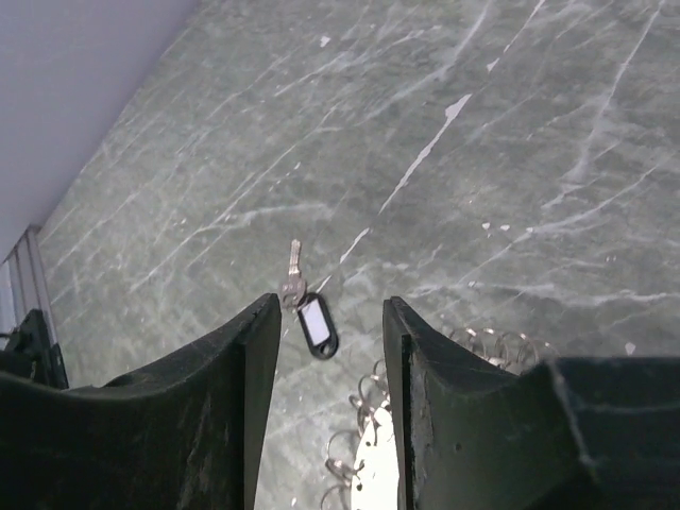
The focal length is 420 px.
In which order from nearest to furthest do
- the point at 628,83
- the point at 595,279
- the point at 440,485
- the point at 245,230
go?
1. the point at 440,485
2. the point at 595,279
3. the point at 628,83
4. the point at 245,230

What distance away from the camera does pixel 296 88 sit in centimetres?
39.0

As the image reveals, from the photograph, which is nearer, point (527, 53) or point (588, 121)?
point (588, 121)

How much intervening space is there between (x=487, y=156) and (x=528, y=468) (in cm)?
23.6

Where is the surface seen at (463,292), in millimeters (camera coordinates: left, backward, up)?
(-65, -234, -23)

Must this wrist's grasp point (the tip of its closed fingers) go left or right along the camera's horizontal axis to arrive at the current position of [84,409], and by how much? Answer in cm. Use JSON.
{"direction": "left", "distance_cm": 2.4}

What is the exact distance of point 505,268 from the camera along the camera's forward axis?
8.90 inches

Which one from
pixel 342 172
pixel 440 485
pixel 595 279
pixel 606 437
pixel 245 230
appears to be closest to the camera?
pixel 606 437

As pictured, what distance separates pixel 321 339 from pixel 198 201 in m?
0.221

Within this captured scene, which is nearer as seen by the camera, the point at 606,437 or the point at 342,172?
the point at 606,437

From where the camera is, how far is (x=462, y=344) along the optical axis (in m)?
0.224

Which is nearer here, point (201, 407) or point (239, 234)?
point (201, 407)

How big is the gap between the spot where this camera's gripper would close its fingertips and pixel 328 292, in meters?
0.137

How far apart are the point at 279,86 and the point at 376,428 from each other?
324 millimetres

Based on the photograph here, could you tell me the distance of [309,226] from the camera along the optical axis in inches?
12.50

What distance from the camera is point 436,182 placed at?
0.883 feet

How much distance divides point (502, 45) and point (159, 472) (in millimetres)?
307

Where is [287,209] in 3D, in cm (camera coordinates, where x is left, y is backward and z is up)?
(4.9, -33.8, 3.4)

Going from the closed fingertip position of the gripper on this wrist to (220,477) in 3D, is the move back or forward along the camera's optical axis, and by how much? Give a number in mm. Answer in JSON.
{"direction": "back", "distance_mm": 63}

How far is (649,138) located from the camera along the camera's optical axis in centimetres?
20.9

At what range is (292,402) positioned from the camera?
27.0cm

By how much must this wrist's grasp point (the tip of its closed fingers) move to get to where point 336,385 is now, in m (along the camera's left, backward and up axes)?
(0.004, -0.108, -0.065)

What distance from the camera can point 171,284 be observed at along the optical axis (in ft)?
1.277

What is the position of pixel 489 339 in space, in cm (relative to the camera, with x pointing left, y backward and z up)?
(-7.4, -21.7, -4.6)

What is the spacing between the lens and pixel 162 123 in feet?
1.717

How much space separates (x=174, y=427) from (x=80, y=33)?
0.673m

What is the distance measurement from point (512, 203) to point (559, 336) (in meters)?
0.078
